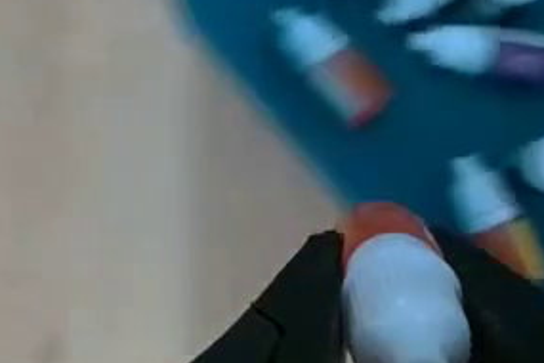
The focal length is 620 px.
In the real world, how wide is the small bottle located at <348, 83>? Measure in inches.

My estimate is 0.8 inches.

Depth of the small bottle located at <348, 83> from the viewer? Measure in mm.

Estimated at 221 millimetres.

